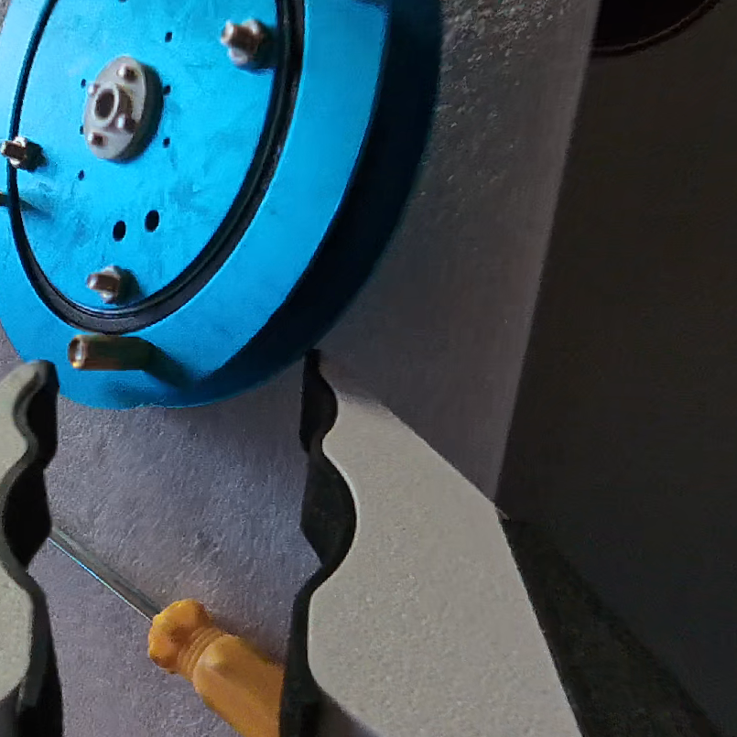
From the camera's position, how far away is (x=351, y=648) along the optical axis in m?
0.075

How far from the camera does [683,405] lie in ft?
0.475

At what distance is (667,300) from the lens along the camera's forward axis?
14.7cm

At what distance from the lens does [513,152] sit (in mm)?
155

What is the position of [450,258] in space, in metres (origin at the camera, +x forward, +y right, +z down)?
(0.157, 0.013, -0.020)

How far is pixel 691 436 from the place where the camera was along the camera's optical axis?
0.144 meters

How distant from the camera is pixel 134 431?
0.576 ft

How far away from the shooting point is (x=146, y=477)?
17.3 centimetres

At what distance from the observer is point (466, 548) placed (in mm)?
92

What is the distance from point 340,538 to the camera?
0.317 feet
